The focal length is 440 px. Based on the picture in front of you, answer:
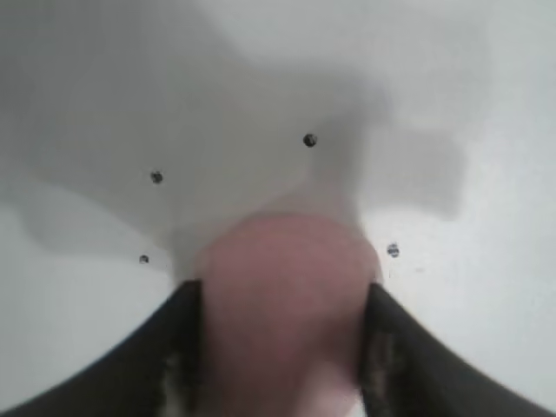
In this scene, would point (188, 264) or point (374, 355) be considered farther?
point (188, 264)

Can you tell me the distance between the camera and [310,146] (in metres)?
0.130

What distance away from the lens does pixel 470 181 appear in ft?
0.438

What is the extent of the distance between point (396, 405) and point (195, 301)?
0.049 metres

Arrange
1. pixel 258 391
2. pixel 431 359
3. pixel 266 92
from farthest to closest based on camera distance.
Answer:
pixel 266 92
pixel 258 391
pixel 431 359

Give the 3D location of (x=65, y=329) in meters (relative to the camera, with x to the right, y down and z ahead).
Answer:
(-0.073, 0.045, 0.153)

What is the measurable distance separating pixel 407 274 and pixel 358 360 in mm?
45

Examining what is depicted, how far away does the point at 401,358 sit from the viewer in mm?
83

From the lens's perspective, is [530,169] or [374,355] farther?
[530,169]

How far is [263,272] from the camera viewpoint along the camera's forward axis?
11.4cm

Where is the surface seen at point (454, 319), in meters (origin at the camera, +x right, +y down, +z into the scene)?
(0.057, 0.040, 0.148)

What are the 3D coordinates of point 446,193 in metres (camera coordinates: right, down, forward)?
(0.050, -0.002, 0.135)

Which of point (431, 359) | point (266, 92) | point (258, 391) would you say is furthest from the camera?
point (266, 92)

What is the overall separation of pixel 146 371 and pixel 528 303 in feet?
0.409

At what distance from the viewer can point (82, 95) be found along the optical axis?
5.05 inches

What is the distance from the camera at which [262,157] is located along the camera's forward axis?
0.435ft

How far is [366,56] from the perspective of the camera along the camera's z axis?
0.123 metres

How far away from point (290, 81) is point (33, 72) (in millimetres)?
72

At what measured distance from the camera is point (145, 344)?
8.5cm

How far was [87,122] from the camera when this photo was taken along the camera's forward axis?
131 millimetres

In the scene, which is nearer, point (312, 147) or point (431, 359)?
point (431, 359)

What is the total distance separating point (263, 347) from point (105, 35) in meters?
0.093

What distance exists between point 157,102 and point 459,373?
3.99 inches
